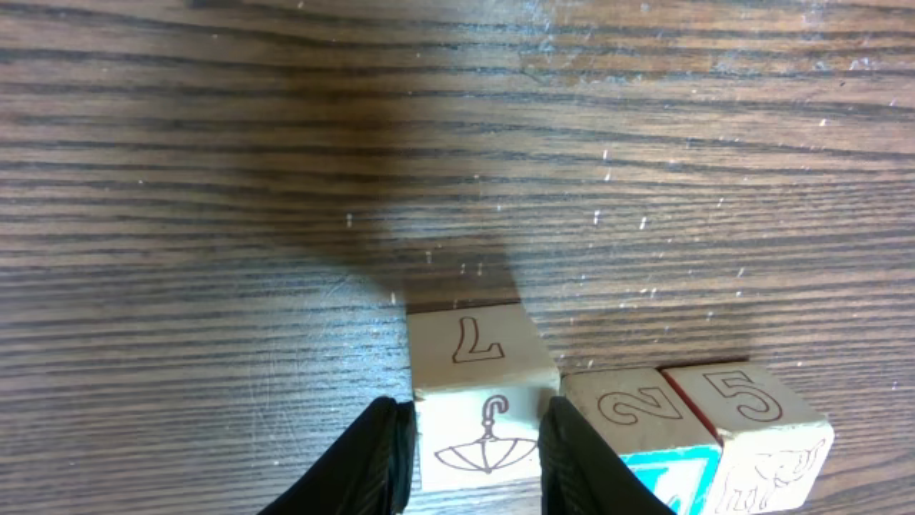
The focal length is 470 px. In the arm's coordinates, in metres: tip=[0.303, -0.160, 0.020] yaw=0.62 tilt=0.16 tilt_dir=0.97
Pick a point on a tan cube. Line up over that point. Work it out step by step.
Tan cube: at (483, 366)
Where the gripper would land: (454, 422)
Offset right in the image ≈ 0.007 m
Offset up in the image ≈ 0.011 m
Image right, in the arm's axes = (cos(yaw), sin(yaw)) = (cos(0.62), sin(0.62)) = (0.814, 0.581)
Image up, in the arm's axes = (-sin(yaw), cos(yaw)) = (-0.581, 0.814)
Move = offset right * image right + offset up * image up = 0.007 * (0.814, 0.581) + 0.011 * (-0.581, 0.814) = (-0.001, 0.013) m
New position = tip + move = (0.303, -0.160) + (-0.001, 0.013) = (0.302, -0.147) m
Length of the move = sqrt((-0.001)^2 + 0.013^2) = 0.013 m
Already lined up (within 0.02 m)? 0.013 < 0.02, so yes
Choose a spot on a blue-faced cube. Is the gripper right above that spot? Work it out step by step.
Blue-faced cube: at (626, 401)
Where the gripper would land: (454, 422)
Offset right in the image ≈ 0.049 m
Offset up in the image ≈ -0.014 m (measured parallel to the ground, though from here the point appears above the landing spot)
Image right, in the arm's axes = (cos(yaw), sin(yaw)) = (cos(0.62), sin(0.62)) = (0.814, 0.581)
Image up, in the arm's axes = (-sin(yaw), cos(yaw)) = (-0.581, 0.814)
Move = offset right * image right + offset up * image up = 0.049 * (0.814, 0.581) + (-0.014) * (-0.581, 0.814) = (0.048, 0.017) m
New position = tip + move = (0.303, -0.160) + (0.048, 0.017) = (0.351, -0.143) m
Length of the move = sqrt(0.048^2 + 0.017^2) = 0.051 m
Lined up (within 0.02 m)? 0.051 >= 0.02, so no
